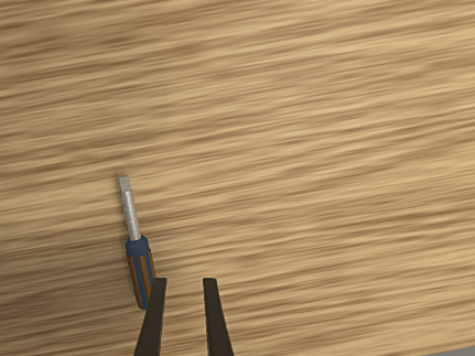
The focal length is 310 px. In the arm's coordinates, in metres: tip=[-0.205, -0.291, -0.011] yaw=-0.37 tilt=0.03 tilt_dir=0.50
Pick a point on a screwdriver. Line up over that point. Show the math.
Screwdriver: at (137, 247)
Where the gripper would land: (183, 209)
Gap right in the image ≈ -0.032 m
Gap up in the image ≈ -0.021 m
Image right, in the arm's axes = (cos(yaw), sin(yaw)) = (cos(-0.37), sin(-0.37)) = (0.932, -0.362)
Image up, in the arm's axes = (-sin(yaw), cos(yaw)) = (0.362, 0.932)
Move = gap right · image right + gap up · image up = -0.032 · (0.932, -0.362) + (-0.021) · (0.362, 0.932) = (-0.037, -0.008) m
Target = tip + move = (-0.205, -0.291) + (-0.037, -0.008) = (-0.242, -0.299) m
Distance to move = √((-0.037)² + (-0.008)²) = 0.038 m
Lined up already (within 0.02 m)? 0.038 ≥ 0.02, so no
